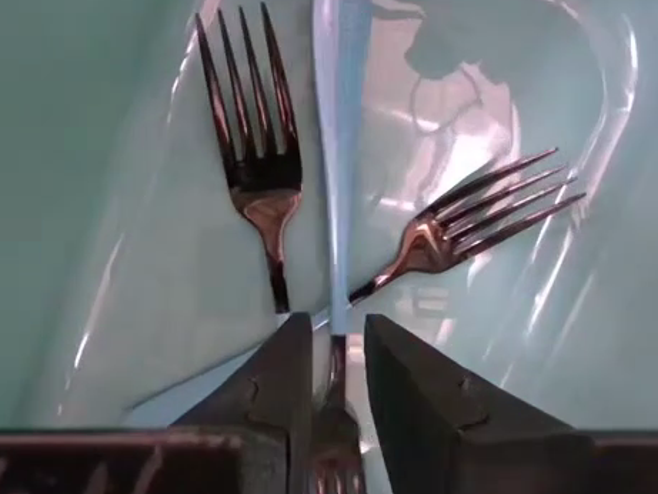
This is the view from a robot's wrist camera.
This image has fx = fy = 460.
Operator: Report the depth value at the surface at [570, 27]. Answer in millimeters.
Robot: Maybe 152 millimeters.
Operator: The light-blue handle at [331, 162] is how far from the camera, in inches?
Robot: It's 5.9 inches away.
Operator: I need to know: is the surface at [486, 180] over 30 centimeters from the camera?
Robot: No.
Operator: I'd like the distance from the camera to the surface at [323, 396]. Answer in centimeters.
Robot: I'd say 15.9 centimeters.
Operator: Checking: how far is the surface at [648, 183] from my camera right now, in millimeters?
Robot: The camera is 163 millimeters from the surface at [648, 183].
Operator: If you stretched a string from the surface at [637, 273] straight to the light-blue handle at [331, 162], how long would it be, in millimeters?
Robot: Just about 113 millimeters.
